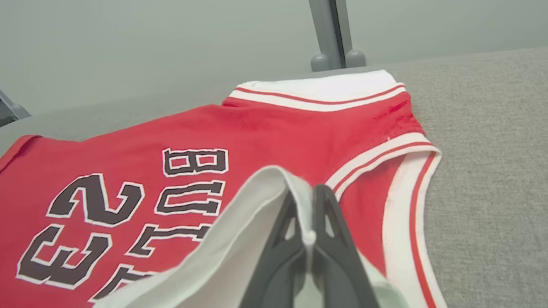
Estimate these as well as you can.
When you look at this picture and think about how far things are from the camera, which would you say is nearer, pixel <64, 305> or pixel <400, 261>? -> pixel <400, 261>
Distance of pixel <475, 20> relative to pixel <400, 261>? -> about 563 millimetres
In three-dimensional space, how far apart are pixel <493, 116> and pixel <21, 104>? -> about 1246 millimetres
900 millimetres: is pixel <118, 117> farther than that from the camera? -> nope
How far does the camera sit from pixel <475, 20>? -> about 542 millimetres
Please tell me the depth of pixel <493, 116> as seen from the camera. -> about 220 millimetres
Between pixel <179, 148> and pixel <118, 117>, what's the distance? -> about 184 millimetres
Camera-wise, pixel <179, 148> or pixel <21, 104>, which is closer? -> pixel <179, 148>
